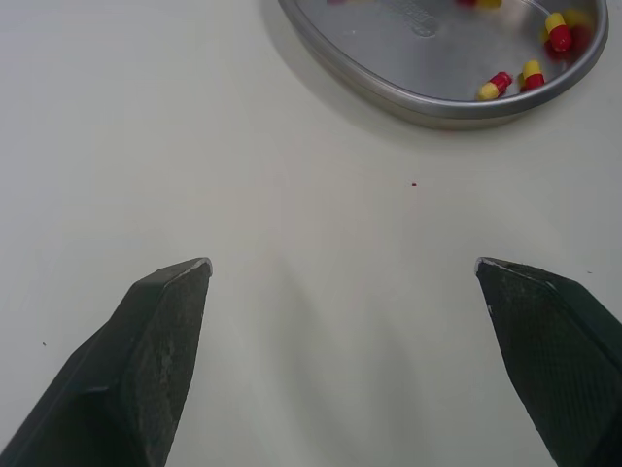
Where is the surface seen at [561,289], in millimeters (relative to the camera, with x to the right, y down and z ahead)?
(46, 10, 71)

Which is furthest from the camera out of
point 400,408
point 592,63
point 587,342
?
point 592,63

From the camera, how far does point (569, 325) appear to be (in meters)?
0.067

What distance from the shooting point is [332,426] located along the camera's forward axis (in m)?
0.141

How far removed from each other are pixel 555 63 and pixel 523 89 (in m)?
0.025

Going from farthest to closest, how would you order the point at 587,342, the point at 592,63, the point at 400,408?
the point at 592,63, the point at 400,408, the point at 587,342

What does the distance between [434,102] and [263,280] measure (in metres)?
0.109

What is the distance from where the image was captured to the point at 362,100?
19.5 centimetres

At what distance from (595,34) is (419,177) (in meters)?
0.110

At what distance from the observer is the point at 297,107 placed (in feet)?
0.641

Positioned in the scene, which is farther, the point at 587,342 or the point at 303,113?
the point at 303,113

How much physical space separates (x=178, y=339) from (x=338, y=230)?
103mm

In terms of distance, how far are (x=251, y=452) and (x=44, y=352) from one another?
0.094 metres

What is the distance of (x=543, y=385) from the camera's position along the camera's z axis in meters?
0.075

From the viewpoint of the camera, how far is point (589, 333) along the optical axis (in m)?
0.063

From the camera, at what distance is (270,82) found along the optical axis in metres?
0.201

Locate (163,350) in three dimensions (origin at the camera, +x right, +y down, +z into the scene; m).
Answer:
(-0.027, 0.021, 0.069)

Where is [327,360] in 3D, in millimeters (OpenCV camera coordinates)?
(6, 49, 150)

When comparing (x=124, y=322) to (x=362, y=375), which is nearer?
(x=124, y=322)

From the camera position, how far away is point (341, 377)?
0.484ft

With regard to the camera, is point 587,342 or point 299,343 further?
point 299,343

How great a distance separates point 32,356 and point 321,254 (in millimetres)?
125

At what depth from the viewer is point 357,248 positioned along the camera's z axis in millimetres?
166
